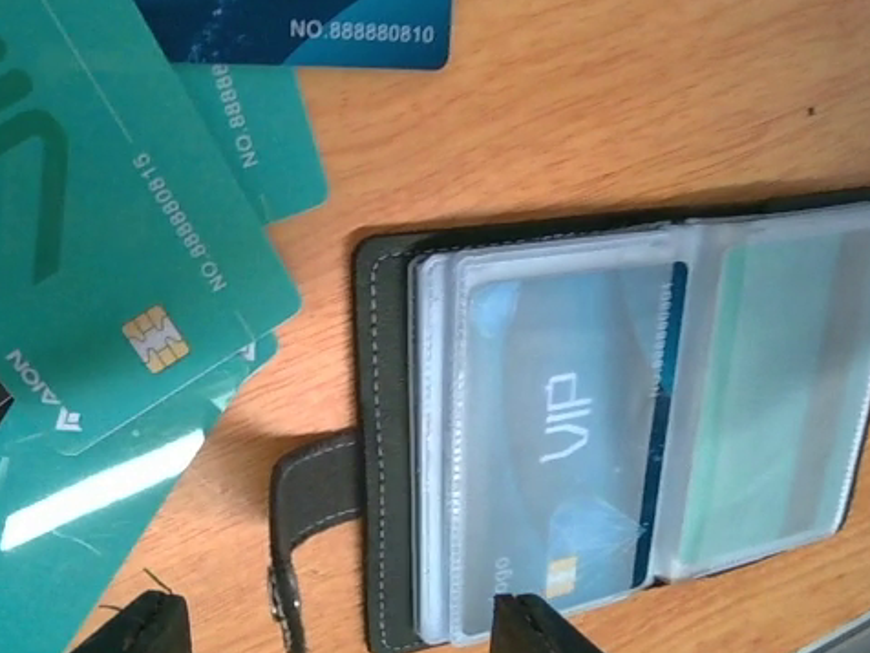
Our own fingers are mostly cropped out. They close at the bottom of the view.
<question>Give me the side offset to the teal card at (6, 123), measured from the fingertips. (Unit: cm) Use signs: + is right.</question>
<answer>-5.4</answer>
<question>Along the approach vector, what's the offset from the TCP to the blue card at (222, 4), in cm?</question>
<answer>6.2</answer>
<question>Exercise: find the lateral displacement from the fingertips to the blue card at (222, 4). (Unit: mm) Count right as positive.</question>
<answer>-21</answer>
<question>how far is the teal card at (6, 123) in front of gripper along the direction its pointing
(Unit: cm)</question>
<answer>4.8</answer>
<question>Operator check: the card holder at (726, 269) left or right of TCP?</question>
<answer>right</answer>
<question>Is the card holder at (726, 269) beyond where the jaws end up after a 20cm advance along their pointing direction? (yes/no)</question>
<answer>No.</answer>
